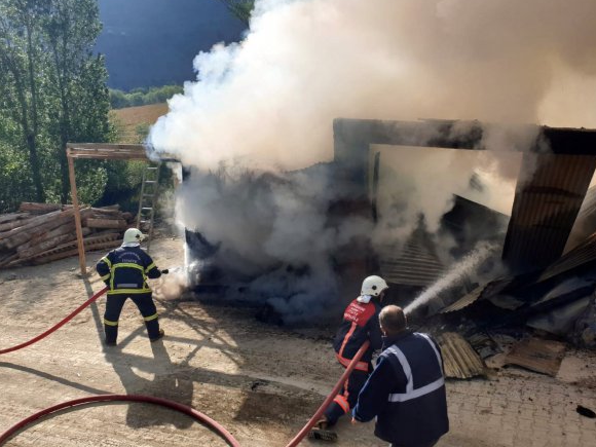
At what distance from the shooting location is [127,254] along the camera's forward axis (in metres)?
6.79

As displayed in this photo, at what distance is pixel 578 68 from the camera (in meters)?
7.57

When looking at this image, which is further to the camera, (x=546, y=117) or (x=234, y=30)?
(x=234, y=30)

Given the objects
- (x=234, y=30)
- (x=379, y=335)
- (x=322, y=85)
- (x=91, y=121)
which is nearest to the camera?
(x=379, y=335)

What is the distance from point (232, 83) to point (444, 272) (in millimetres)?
4782

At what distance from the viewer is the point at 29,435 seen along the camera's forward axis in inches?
192

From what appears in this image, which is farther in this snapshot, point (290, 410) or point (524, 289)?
point (524, 289)

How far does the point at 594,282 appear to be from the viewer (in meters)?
6.24

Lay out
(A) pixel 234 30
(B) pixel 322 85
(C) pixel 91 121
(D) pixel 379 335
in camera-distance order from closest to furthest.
1. (D) pixel 379 335
2. (B) pixel 322 85
3. (C) pixel 91 121
4. (A) pixel 234 30

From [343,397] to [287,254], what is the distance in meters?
3.54

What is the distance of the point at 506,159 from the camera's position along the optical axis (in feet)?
23.5

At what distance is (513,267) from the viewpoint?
7.21 metres

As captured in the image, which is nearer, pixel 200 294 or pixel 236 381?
pixel 236 381

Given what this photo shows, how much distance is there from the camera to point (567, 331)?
6191mm

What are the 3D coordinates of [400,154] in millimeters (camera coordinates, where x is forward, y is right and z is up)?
(8411, 1746, 1174)

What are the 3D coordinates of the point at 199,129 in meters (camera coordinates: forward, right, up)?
(8.40, -1.63, 1.56)

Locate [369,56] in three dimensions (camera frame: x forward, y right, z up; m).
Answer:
(8.24, 1.19, 2.79)

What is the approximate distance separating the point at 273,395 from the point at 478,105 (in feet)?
17.5

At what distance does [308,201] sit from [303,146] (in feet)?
3.12

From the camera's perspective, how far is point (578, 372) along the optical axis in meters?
5.46

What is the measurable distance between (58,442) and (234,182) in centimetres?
463

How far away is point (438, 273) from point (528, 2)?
13.6 feet

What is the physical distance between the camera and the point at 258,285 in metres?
8.27
